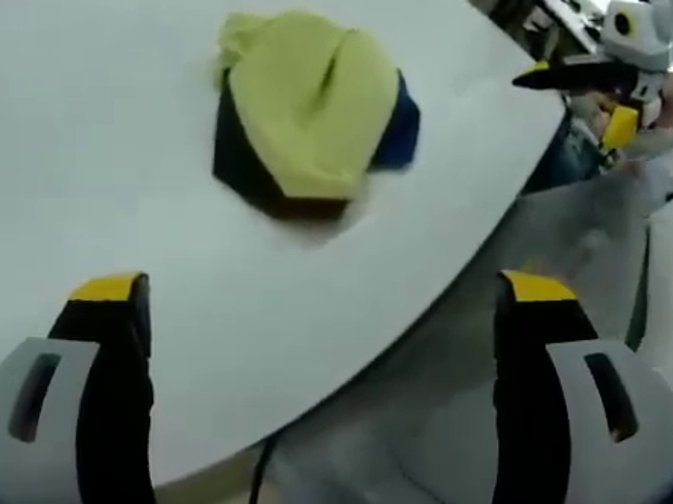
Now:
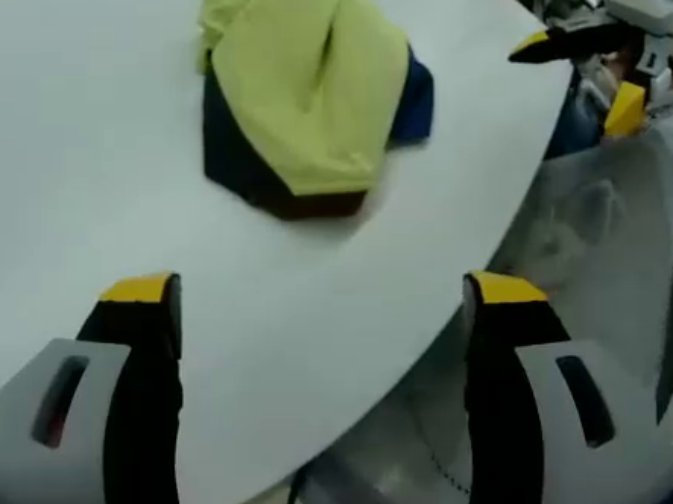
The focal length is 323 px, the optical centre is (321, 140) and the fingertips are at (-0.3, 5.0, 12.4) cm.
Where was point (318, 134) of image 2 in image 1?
[312, 149]
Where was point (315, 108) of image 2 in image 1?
[312, 128]
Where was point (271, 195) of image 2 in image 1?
[266, 196]
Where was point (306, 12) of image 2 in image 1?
[313, 45]
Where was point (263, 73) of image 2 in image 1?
[272, 94]
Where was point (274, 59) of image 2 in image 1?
[282, 84]
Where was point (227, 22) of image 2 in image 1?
[245, 45]
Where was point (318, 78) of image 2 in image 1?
[317, 103]
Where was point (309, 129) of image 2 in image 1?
[305, 145]
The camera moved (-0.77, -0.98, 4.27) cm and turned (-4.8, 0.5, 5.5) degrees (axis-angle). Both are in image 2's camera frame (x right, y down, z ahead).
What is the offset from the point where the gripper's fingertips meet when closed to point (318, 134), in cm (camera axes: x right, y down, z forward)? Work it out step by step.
Match in image 1: (312, 149)
Lens distortion: small
With the camera's turn undone = (312, 149) rotated by (4.8, -0.5, -5.5) degrees = (309, 123)
Shift in y = 123 - 134 = -11 px
Pixels from centre = 123 - 140 = -17 px
Depth = (focal length · move down - pixels from centre · move ahead) / shift = (323 · (-0.98) - (-17) · 4.27) / (-11) = (-316.54 - (-72.59)) / (-11) = -243.95 / (-11) = 22.2 cm
Right of the camera = (x - centre x) · depth / focal length = (318 - 321) · 22.2 / 323 = -0.2 cm
Down from the camera = (y - centre y) · depth / focal length = (134 - 140) · 22.2 / 323 = -0.4 cm
Offset = (right, down, depth) - fingertips = (-0.2, -0.4, 22.2) - (-0.3, 5.0, 12.4) = (0.1, -5.4, 9.8) cm
Between the fingers? no
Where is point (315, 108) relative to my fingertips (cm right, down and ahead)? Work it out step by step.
Match in image 1: (312, 128)
Lens distortion: small
With the camera's turn undone = (312, 128) rotated by (4.8, -0.5, -5.5) degrees = (307, 102)
Shift in x = 307 - 315 = -8 px, too small to triangulate
Estimated depth ≈ 23.1 cm
Right of the camera = (x - centre x) · depth / focal length = (315 - 321) · 23.1 / 323 = -0.4 cm
Down from the camera = (y - centre y) · depth / focal length = (108 - 140) · 23.1 / 323 = -2.3 cm
Offset = (right, down, depth) - fingertips = (-0.4, -2.3, 23.1) - (-0.3, 5.0, 12.4) = (-0.1, -7.3, 10.7) cm
Between the fingers? no
